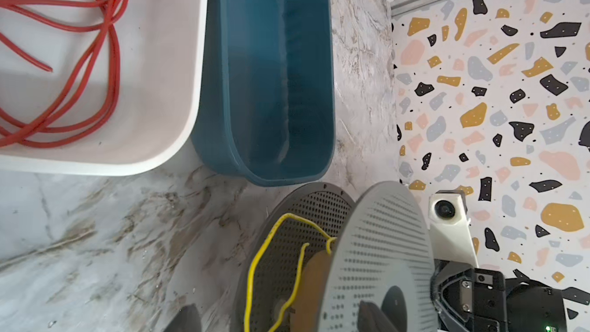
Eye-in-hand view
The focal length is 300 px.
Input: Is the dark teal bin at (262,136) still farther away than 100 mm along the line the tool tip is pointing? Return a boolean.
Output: true
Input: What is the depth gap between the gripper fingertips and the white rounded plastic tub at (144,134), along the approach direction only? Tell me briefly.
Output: 124 mm from the fingertips.
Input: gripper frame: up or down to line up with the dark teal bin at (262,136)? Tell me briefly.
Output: The gripper should go down.
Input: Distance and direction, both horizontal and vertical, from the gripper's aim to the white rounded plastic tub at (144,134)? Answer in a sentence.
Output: Move the gripper 90 mm to the left and 10 mm up.
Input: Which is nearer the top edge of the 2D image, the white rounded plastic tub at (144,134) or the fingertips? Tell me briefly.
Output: The white rounded plastic tub at (144,134) is closer to the top edge than the fingertips.
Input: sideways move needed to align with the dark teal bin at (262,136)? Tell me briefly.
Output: Estimate: 18 mm to the left.
